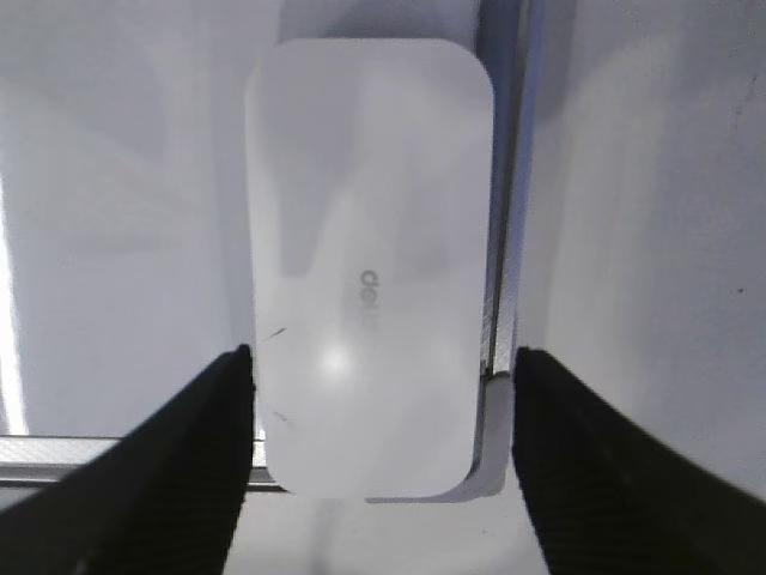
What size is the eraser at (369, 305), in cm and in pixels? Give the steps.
True size ≈ 13.1 cm
Edge pixels: (369, 40), (369, 496)
Size in pixels = 496 − 40 = 456 px
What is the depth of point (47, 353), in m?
0.20
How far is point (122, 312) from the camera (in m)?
0.19
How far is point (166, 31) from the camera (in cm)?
16.5
